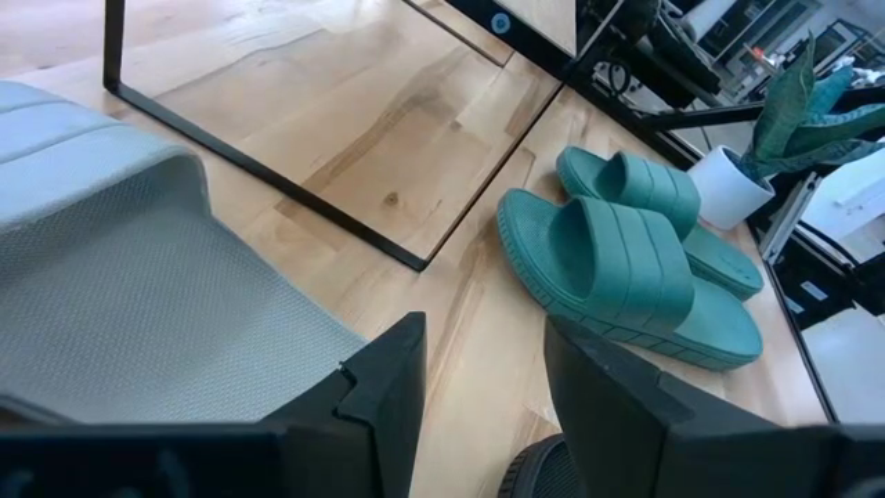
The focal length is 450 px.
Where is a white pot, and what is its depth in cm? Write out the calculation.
Pixel: (733, 195)
Edges: (701, 161), (747, 215)
Apparent size = √((747 − 701)² + (215 − 161)²) = 71 px
Real size ≈ 9.2 cm
Distance = focal length × real size ÷ apparent size = 450 × 9.2 ÷ 71 = 58.3 cm
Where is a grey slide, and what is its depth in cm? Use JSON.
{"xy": [161, 331], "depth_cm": 16.0}
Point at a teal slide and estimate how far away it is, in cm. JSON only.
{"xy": [595, 249], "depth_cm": 28.8}
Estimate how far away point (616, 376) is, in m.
0.07
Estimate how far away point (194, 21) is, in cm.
29.1
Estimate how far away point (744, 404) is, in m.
0.34
